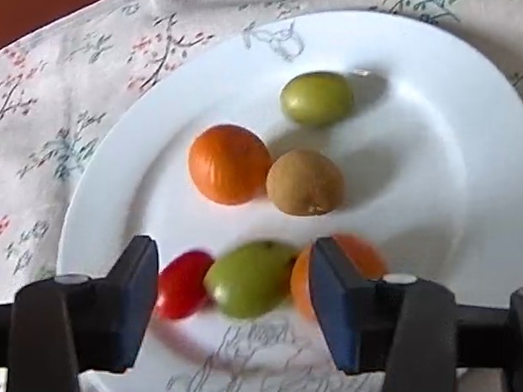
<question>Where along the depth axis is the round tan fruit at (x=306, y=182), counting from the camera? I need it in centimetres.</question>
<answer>around 22.7 centimetres</answer>
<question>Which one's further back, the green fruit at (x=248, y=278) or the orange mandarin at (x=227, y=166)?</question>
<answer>the orange mandarin</answer>
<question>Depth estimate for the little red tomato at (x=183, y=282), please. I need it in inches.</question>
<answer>around 8.9 inches</answer>
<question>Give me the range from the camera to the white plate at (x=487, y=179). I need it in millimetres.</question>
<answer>around 215 millimetres</answer>
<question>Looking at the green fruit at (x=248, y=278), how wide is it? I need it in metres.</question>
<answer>around 0.032 metres</answer>
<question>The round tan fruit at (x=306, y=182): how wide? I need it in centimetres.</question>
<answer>around 2.9 centimetres</answer>
